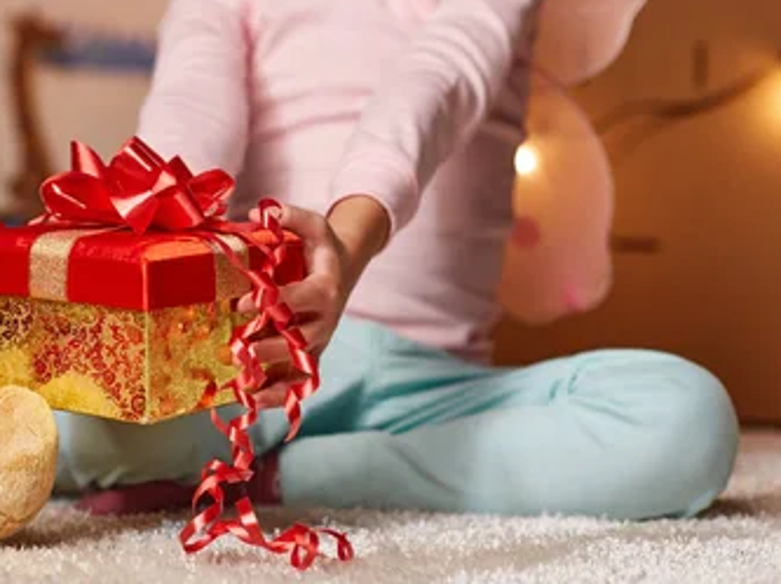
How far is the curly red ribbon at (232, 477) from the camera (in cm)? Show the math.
Opposite edges: (231, 231), (295, 569)
True span ≈ 19.2 cm
Apparent span = √((295 - 231)² + (569 - 231)²) = 344 px
Focal length ≈ 1620 px
Distance from the camera = focal length · true span / apparent span = 1620 · 19.2 / 344 = 90.4 cm
